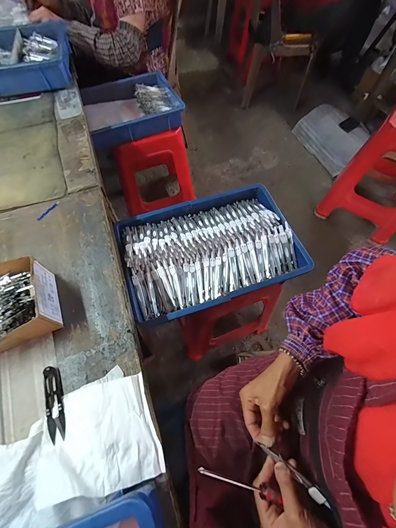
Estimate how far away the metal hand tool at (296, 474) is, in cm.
32.6
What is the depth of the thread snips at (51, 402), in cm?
34.9
